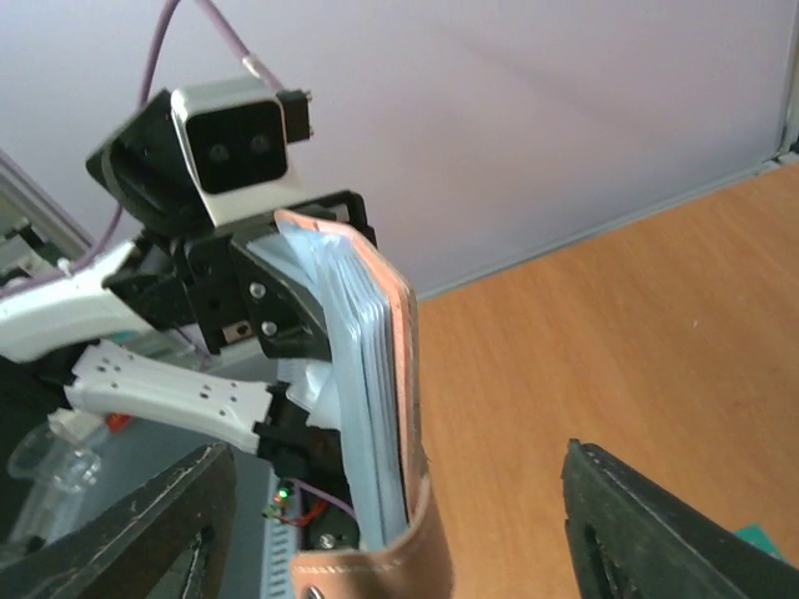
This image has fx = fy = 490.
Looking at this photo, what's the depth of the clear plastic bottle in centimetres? 73.8 cm
